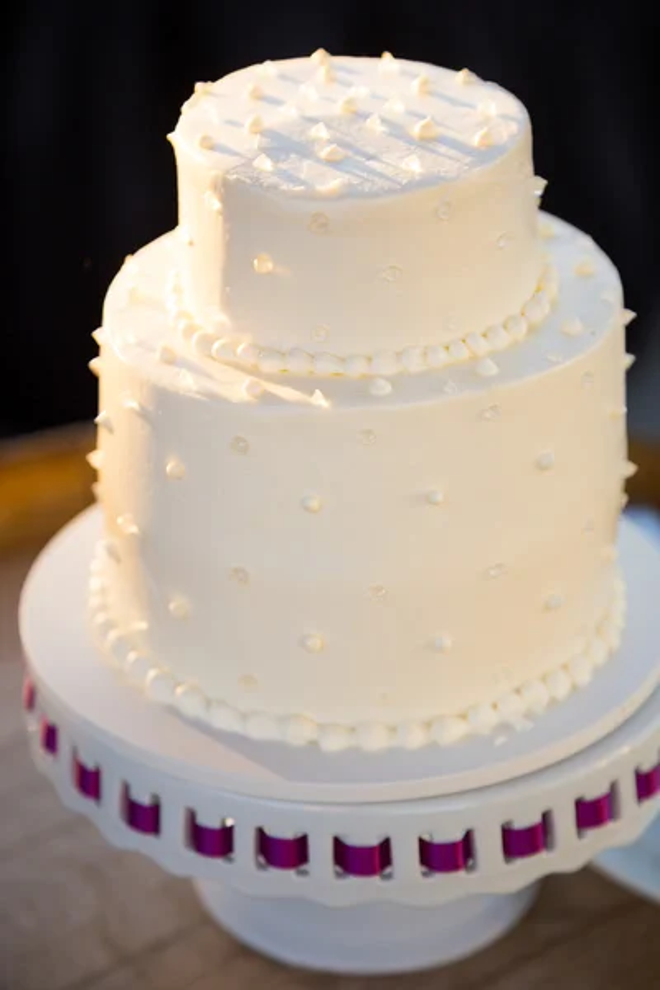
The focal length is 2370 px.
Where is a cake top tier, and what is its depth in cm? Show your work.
Location: (352, 212)
Edge pixels: (180, 221), (537, 202)
Size in the image = √((537 − 180)² + (221 − 202)²) = 358 px
True size ≈ 14.2 cm
Depth = focal length × true size ÷ size in the image = 2370 × 14.2 ÷ 358 = 94.0 cm
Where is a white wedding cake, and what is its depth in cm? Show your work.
Location: (362, 418)
Edge pixels: (362, 61), (362, 744)
Size in the image = 744 − 61 = 683 px
True size ≈ 27.5 cm
Depth = focal length × true size ÷ size in the image = 2370 × 27.5 ÷ 683 = 95.4 cm
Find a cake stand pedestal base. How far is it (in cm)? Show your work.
Location: (363, 929)
Edge pixels: (212, 916), (509, 929)
Size in the image = √((509 − 212)² + (929 − 916)²) = 297 px
True size ≈ 13.6 cm
Depth = focal length × true size ÷ size in the image = 2370 × 13.6 ÷ 297 = 108.5 cm
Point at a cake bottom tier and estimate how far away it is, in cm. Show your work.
Location: (362, 731)
Edge pixels: (99, 647), (579, 687)
Size in the image = √((579 − 99)² + (687 − 647)²) = 482 px
True size ≈ 20.2 cm
Depth = focal length × true size ÷ size in the image = 2370 × 20.2 ÷ 482 = 99.3 cm
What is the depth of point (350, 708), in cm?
98.2
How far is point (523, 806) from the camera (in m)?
0.970
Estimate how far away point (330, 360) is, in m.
0.937
